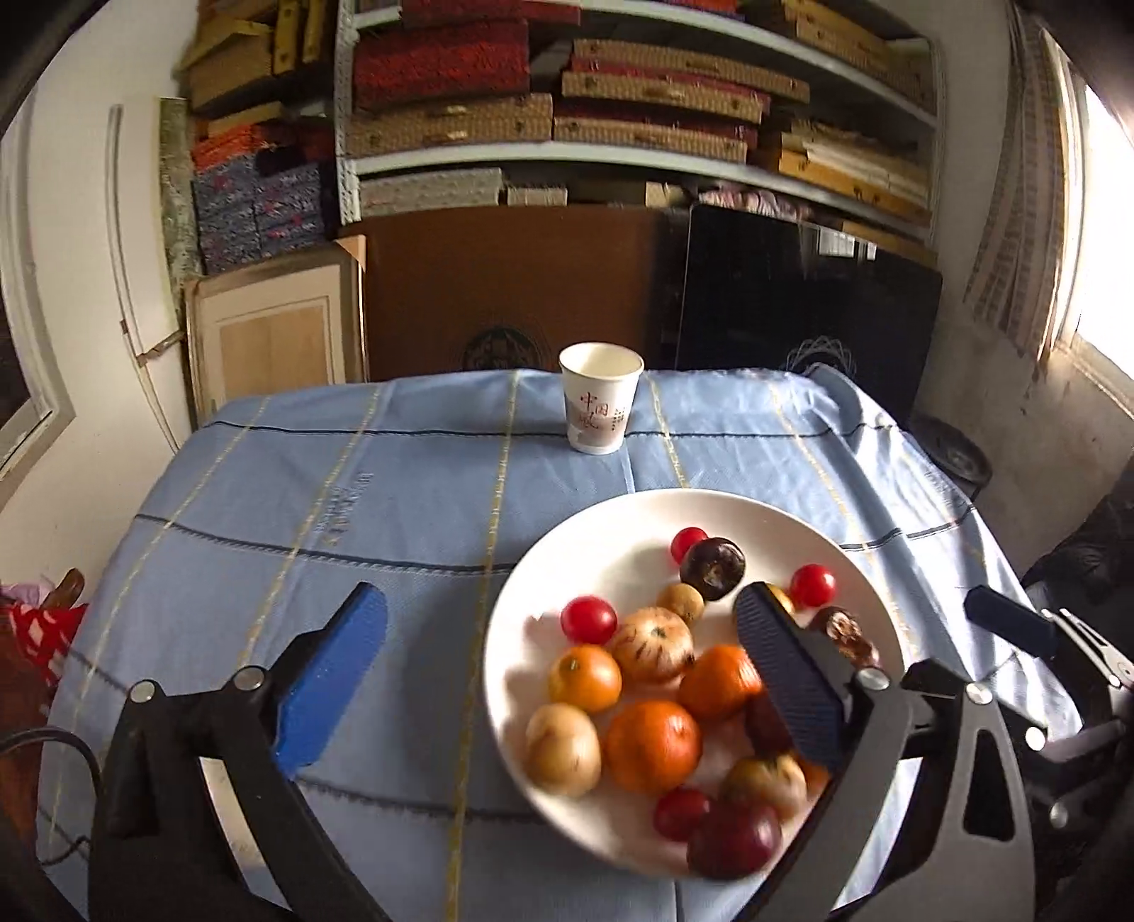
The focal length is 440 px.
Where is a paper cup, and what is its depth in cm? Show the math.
Position in the image: (600, 424)
Endpoints: (599, 343), (611, 451)
Apparent size = sqrt((611 - 599)^2 + (451 - 343)^2) = 109 px
Real size ≈ 10.1 cm
Depth = focal length * real size / apparent size = 440 * 10.1 / 109 = 40.8 cm
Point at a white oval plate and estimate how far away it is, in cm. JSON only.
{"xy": [612, 552], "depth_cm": 28.3}
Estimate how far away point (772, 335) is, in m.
1.08
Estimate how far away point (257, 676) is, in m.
0.06
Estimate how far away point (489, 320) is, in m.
1.13
